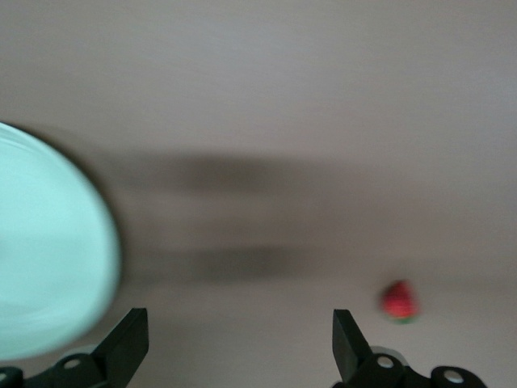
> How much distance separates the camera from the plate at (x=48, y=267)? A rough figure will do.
26 centimeters
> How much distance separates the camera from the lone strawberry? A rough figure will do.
30 centimeters
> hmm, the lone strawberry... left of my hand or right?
right
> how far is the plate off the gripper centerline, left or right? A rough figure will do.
left: 17 centimeters
